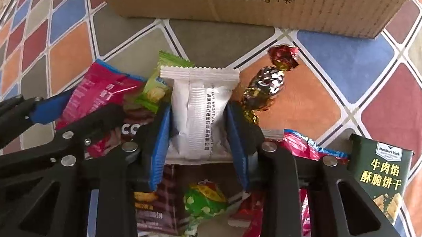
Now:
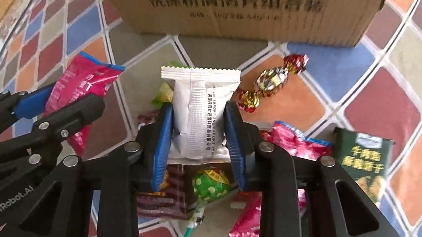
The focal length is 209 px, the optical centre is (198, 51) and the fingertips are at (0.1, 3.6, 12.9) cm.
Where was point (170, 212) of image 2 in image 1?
[158, 227]
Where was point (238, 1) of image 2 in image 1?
out of view
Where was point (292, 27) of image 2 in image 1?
[306, 12]
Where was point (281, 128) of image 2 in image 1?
[292, 139]
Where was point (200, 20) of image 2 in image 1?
[194, 1]
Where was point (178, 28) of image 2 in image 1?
[167, 11]
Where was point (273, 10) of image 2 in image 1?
out of view
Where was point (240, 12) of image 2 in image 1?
out of view
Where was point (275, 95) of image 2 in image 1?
[283, 94]
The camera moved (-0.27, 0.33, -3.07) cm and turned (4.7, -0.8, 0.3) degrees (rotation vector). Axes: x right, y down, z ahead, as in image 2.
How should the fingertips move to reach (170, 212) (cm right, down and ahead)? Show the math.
Same point in image 1: (158, 227)
Lens distortion: too large to triangulate
Depth by eye ≈ 11.7 cm
Right of the camera ≈ -2.0 cm
Down from the camera ≈ 11.6 cm
Offset = (right, down, depth) − fingertips = (-2.0, 11.6, 11.7) − (0.1, 3.6, 12.9) = (-2.1, 8.0, -1.2) cm
Is that point where the fingertips would close? no
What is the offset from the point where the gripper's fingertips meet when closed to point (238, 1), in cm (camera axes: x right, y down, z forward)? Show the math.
Same point in image 1: out of view, so can't triangulate
Depth by eye ≈ 14.2 cm
Right of the camera = (x − centre x) × depth ÷ focal length = (238 − 198) × 14.2 ÷ 209 = 2.7 cm
Down from the camera = (y − centre y) × depth ÷ focal length = (1 − 51) × 14.2 ÷ 209 = -3.4 cm
Offset = (right, down, depth) − fingertips = (2.7, -3.4, 14.2) − (0.1, 3.6, 12.9) = (2.6, -7.0, 1.3) cm
Is that point where the fingertips would close? no
